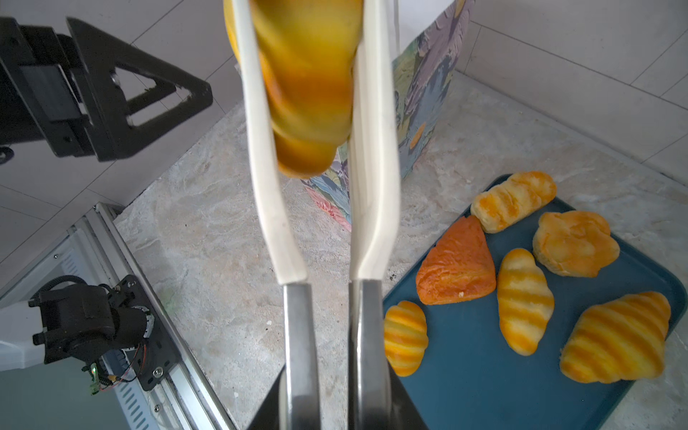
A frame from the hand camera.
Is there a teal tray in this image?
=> Yes
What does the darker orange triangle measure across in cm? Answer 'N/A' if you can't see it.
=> 10.4
